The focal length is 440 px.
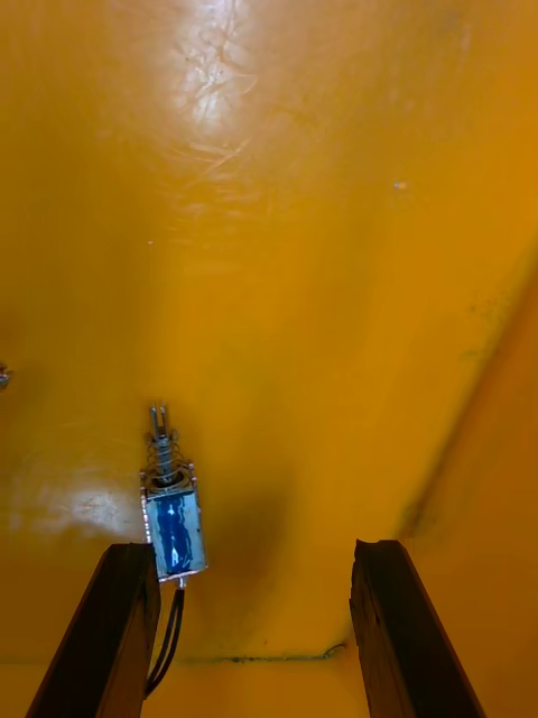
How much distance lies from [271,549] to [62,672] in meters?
0.095

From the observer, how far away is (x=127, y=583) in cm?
8.7

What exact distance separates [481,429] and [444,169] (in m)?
0.083

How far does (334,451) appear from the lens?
14.6 centimetres

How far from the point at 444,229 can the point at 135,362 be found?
0.309ft

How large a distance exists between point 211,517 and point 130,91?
122 mm

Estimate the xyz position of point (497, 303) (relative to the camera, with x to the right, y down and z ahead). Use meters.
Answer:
(0.075, -0.014, 0.138)

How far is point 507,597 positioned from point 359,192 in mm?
123

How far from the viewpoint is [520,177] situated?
0.406ft

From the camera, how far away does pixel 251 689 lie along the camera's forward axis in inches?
6.58

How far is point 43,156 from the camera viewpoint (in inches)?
3.73

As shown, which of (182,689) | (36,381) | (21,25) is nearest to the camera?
(21,25)

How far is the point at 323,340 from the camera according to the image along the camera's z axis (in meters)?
0.129

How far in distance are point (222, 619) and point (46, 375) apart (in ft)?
0.374

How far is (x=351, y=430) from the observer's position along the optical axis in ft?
0.473

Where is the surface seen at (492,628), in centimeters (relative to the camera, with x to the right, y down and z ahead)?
(7.0, 8.4, 12.9)

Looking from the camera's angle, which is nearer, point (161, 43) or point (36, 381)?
point (161, 43)

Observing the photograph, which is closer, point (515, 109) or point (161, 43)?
point (161, 43)

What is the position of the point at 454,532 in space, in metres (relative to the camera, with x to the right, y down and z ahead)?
(0.067, 0.062, 0.148)

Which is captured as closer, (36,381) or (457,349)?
(36,381)

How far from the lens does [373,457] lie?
0.495 feet

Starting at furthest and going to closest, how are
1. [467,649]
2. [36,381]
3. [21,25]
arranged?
1. [467,649]
2. [36,381]
3. [21,25]

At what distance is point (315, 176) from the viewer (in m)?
0.111
